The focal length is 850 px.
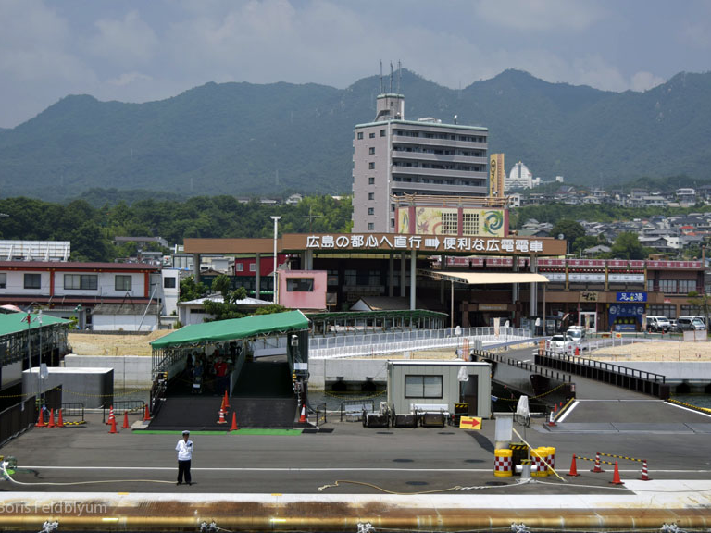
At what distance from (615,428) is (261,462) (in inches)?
629

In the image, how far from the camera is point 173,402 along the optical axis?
37.9 meters

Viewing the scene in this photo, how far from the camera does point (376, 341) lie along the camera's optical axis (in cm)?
6530

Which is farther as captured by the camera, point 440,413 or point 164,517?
point 440,413

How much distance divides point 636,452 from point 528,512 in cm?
1019

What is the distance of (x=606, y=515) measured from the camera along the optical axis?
22.2 metres

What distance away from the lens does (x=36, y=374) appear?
45.9 meters

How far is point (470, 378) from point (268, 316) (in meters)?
16.1

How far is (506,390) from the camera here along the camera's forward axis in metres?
52.9

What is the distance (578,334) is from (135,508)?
186 ft

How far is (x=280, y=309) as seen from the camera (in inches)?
3038

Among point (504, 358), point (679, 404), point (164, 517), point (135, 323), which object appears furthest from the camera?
point (135, 323)

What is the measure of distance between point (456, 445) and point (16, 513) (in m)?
15.8

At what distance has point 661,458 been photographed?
2952cm

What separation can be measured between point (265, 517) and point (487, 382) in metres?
18.9

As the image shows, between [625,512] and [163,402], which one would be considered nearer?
[625,512]

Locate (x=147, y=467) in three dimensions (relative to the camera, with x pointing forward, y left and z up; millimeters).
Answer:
(26973, 6582, -6380)

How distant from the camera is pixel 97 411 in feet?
130

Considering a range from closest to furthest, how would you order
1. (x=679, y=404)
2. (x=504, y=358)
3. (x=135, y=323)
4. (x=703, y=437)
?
(x=703, y=437), (x=679, y=404), (x=504, y=358), (x=135, y=323)

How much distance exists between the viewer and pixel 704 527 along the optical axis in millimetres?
22013

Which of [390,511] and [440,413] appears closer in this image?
[390,511]

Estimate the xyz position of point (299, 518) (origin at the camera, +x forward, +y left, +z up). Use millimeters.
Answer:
(21851, 1438, -6481)

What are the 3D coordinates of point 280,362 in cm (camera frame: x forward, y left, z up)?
(5643, 494, -636)
